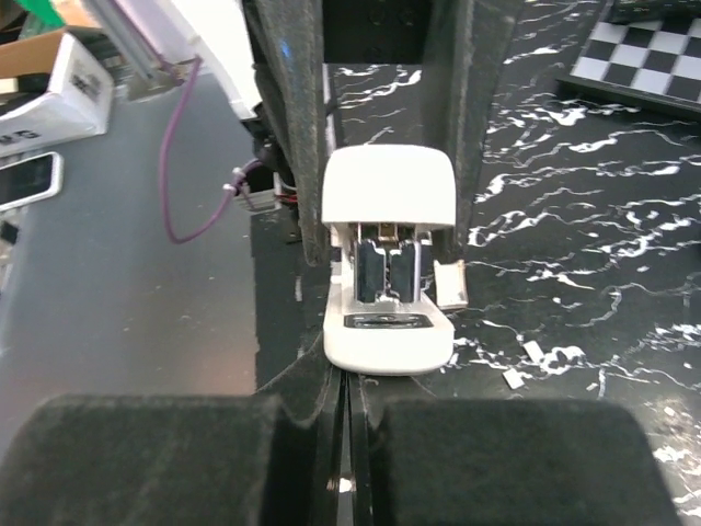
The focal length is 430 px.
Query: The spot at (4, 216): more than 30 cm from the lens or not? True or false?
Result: true
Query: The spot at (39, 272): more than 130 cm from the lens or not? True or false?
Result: false
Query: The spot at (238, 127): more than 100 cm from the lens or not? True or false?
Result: false
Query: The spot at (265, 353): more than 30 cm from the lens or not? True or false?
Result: true
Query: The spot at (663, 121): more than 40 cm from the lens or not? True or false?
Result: true
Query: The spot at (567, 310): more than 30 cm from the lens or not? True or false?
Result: true
